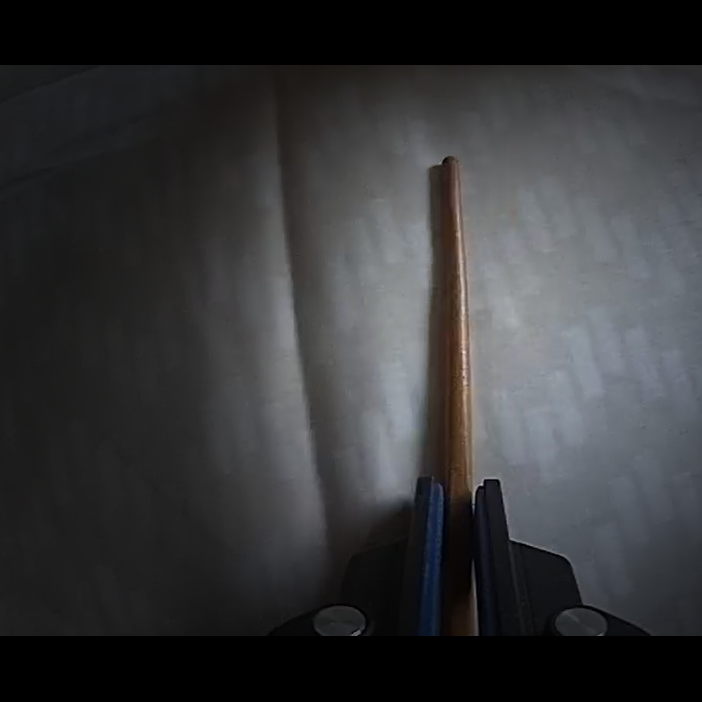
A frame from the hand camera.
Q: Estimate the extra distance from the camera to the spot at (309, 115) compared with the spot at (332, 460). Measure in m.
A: 0.022m, approximately.
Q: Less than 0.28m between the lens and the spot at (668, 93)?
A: Yes
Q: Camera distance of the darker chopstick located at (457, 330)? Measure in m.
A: Looks like 0.134m.
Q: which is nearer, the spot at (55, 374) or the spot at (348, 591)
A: The spot at (348, 591), by the look of it.
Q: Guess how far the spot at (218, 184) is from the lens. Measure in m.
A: The depth is 0.151m.
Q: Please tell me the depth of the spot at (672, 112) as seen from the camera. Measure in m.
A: 0.145m or so.
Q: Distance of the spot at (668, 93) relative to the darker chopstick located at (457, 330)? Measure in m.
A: Around 0.091m.
